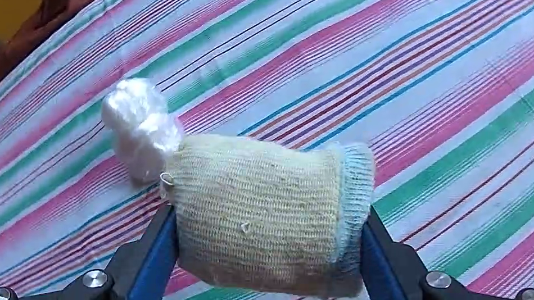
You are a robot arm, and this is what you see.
Width of the cream knitted sock please. Measure in meters. Tell me briefly.
About 0.061 m, judging by the image.
